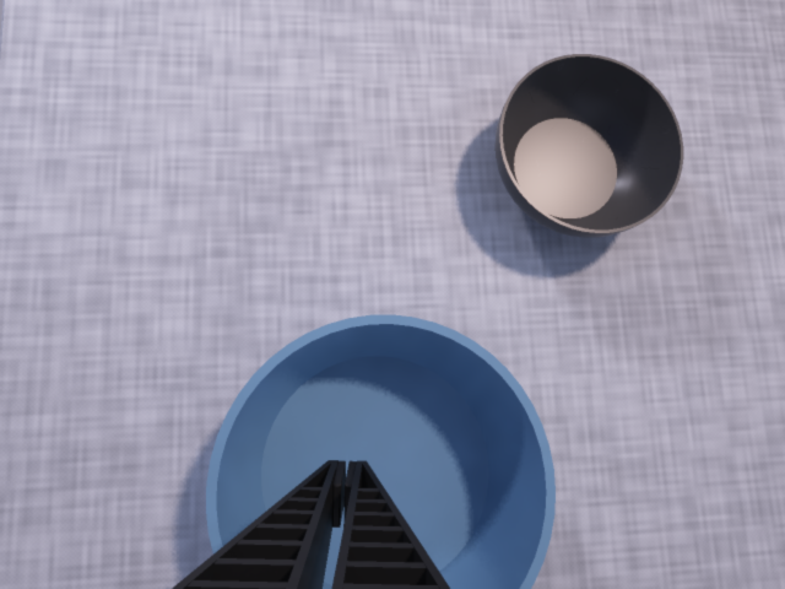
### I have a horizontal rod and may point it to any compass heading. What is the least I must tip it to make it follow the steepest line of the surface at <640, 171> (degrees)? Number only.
53

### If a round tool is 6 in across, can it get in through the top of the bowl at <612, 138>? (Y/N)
N

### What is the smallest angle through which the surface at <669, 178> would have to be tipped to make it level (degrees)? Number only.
84

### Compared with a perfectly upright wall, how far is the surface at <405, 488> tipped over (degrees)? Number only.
90

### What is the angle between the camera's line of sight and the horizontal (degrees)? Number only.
79

